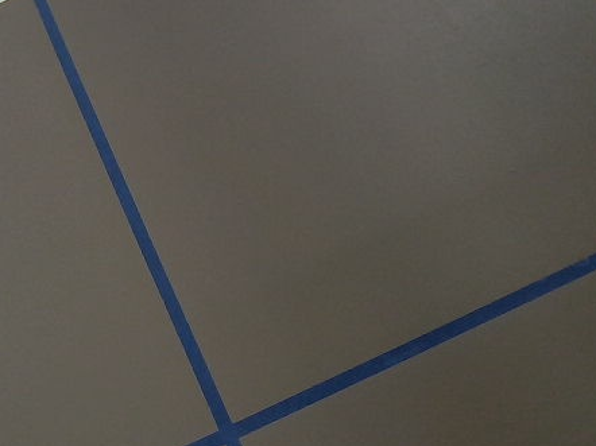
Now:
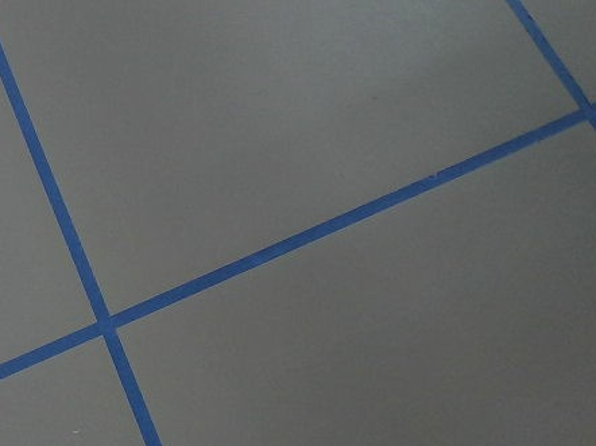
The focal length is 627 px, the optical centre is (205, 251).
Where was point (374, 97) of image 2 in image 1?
[511, 171]
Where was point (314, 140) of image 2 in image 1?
[446, 222]
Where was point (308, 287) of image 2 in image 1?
[448, 392]
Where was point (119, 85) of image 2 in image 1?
[227, 165]
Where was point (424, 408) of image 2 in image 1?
out of view
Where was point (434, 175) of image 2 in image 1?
[586, 260]
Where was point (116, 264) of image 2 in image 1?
[235, 366]
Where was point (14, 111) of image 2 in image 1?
[117, 196]
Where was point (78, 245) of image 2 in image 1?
[194, 345]
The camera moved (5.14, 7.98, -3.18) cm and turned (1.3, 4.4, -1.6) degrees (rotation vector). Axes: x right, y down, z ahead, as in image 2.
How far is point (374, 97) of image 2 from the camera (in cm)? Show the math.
In image 1: (511, 171)
Lens distortion: small
With the camera's turn undone = (511, 171) rotated by (-1.3, -4.4, 1.6) degrees = (455, 195)
Shift in y = 195 - 97 = 98 px
Pixels from centre = 195 - 251 = -56 px
Depth = (focal length * move down - pixels from centre * move ahead) / shift = (627 * 7.98 - (-56) * (-3.18)) / 98 = (5003.46 - 178.08) / 98 = 4825.38 / 98 = 49.2 cm
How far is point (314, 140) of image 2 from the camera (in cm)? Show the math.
In image 1: (446, 222)
Lens distortion: small
With the camera's turn undone = (446, 222) rotated by (-1.3, -4.4, 1.6) degrees = (393, 243)
Shift in y = 243 - 140 = 103 px
Pixels from centre = 243 - 251 = -8 px
Depth = (focal length * move down - pixels from centre * move ahead) / shift = (627 * 7.98 - (-8) * (-3.18)) / 103 = (5003.46 - 25.44) / 103 = 4978.02 / 103 = 48.3 cm
